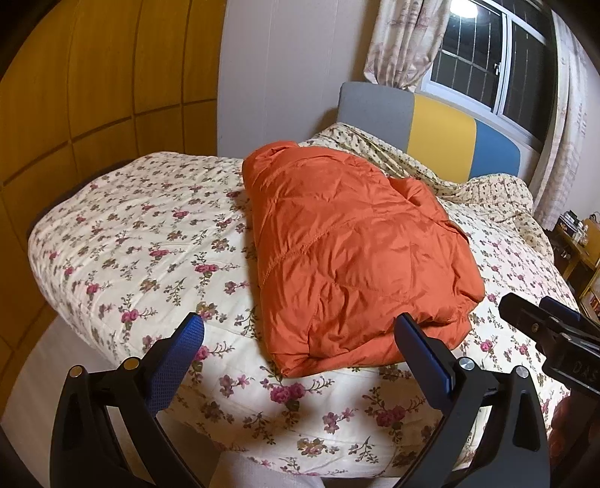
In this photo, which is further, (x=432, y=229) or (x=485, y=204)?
(x=485, y=204)

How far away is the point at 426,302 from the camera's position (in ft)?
0.60

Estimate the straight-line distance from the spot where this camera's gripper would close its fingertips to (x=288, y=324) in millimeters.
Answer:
71

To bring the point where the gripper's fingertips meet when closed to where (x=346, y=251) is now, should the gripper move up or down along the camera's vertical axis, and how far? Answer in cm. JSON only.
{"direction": "up", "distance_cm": 3.5}

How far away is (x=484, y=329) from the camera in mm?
260

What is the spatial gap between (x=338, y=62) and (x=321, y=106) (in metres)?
0.33

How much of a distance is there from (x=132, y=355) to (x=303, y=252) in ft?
0.71

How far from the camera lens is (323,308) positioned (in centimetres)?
19.4

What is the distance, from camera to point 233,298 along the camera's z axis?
26.3 cm

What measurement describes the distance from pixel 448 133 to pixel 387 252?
3.803 ft

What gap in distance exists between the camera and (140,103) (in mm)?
825

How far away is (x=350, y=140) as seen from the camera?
3.408 feet

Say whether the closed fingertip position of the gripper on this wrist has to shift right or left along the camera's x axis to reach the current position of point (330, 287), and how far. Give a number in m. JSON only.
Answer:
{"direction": "right", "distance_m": 0.027}

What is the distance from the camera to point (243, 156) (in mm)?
1698

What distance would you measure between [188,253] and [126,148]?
3.549 feet

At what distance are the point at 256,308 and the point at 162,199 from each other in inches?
14.32

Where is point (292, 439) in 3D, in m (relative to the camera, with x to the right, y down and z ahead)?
(-0.006, 0.164, 0.153)

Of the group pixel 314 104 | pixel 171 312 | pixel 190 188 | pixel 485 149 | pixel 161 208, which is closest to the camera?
pixel 171 312

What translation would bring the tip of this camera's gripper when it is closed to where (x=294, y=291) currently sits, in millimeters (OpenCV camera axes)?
(-4, 1, 74)

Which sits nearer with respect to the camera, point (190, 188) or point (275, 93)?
point (190, 188)

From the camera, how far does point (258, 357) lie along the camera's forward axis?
21.2cm

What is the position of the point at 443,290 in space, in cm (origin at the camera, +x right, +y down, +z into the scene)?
(14.6, 3.9, 20.0)

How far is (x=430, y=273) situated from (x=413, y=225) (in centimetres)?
6.5

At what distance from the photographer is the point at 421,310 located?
17.8 cm

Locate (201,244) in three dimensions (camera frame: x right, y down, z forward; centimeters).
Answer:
(-14.9, -1.0, 33.2)

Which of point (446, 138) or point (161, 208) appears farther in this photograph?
point (446, 138)

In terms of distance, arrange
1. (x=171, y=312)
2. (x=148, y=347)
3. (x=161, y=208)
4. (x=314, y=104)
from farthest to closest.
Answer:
(x=314, y=104) → (x=161, y=208) → (x=171, y=312) → (x=148, y=347)
